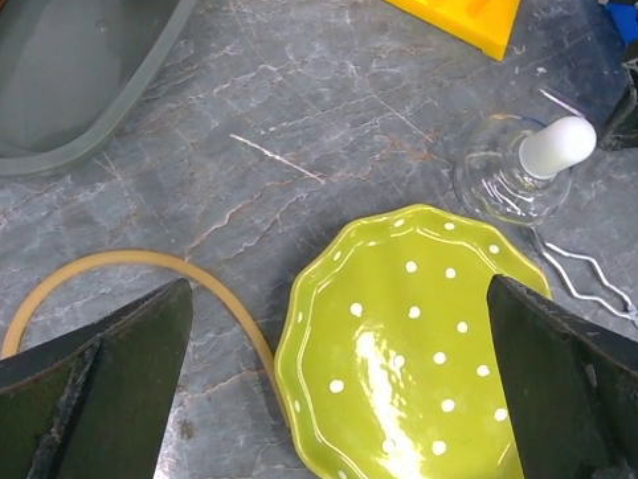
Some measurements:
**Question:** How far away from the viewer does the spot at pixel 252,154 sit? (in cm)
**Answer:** 34.5 centimeters

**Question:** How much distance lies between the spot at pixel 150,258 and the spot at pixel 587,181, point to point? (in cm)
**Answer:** 32.8 centimeters

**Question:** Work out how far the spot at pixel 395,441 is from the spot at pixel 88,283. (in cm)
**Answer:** 20.7 centimeters

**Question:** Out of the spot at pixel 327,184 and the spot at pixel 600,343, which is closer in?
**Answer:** the spot at pixel 600,343

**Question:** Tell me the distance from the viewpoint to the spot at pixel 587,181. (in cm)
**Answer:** 39.7 centimeters

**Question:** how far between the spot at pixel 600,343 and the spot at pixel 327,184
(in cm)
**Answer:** 27.0 centimeters

